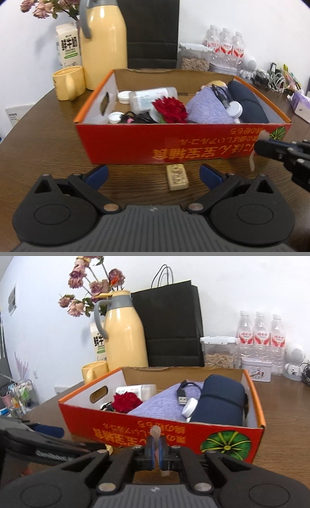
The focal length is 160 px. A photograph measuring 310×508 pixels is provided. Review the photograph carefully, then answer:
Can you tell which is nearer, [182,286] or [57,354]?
[182,286]

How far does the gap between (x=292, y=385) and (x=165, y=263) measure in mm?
665

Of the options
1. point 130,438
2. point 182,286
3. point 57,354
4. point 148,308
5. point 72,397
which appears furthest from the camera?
point 57,354

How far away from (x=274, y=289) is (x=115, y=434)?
2.264 ft

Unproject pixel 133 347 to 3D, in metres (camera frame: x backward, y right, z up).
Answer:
(-0.502, -0.068, 0.110)

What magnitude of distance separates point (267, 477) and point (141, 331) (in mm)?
519

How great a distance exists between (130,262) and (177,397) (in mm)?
713

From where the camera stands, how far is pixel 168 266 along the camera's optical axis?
55.9 cm

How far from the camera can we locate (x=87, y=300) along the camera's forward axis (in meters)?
0.615

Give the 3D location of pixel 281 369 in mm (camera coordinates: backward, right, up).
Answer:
(-467, 463, 61)

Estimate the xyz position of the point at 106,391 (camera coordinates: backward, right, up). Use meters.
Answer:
(-0.400, -0.122, -0.023)

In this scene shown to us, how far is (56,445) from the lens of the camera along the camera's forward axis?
4.68 inches

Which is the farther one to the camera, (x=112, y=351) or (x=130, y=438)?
(x=112, y=351)

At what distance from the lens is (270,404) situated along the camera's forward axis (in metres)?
0.304

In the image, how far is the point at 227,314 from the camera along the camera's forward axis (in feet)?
1.769

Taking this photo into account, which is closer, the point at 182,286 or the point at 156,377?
the point at 156,377

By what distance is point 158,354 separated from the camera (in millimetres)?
601

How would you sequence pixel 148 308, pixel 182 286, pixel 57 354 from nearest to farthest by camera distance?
pixel 182 286
pixel 148 308
pixel 57 354

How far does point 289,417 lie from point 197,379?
0.763 feet

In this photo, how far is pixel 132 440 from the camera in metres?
0.213

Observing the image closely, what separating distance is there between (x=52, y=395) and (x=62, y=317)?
0.764 metres

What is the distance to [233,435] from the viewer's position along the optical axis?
14.9cm

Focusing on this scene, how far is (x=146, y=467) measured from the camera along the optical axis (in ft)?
0.282
